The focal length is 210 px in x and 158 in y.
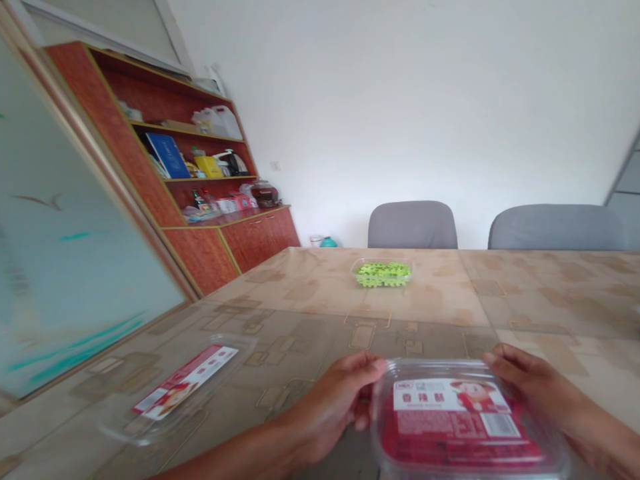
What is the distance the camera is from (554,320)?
28.1 cm

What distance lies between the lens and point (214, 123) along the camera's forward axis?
1.678 meters

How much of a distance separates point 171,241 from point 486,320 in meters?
1.792

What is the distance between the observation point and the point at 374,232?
0.981m

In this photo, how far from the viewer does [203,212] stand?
170.2 cm

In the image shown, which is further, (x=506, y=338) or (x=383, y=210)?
(x=383, y=210)

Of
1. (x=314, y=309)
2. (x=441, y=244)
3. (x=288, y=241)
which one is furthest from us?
(x=288, y=241)

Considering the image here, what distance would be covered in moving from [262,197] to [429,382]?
1.945 metres

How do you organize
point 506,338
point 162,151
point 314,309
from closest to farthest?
point 506,338
point 314,309
point 162,151

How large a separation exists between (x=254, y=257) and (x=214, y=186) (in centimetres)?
81.1

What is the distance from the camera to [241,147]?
1.825 meters

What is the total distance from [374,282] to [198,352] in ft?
1.155

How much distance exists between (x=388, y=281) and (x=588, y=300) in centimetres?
41.0

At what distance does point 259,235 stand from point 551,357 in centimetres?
170.2

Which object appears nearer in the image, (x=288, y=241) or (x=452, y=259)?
(x=452, y=259)

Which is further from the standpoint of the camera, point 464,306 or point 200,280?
point 200,280

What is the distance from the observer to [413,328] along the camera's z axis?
1.160 feet

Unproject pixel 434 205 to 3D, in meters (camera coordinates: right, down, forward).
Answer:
(0.533, -0.218, 0.883)

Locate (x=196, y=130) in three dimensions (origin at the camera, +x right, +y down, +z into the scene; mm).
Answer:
(-761, -940, 1597)

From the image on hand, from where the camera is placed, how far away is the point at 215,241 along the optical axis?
1.467 m

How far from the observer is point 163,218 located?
1532 mm

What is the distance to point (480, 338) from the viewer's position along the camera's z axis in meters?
0.294

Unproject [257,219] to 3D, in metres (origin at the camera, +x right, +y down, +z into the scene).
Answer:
(-0.429, -0.203, 1.701)
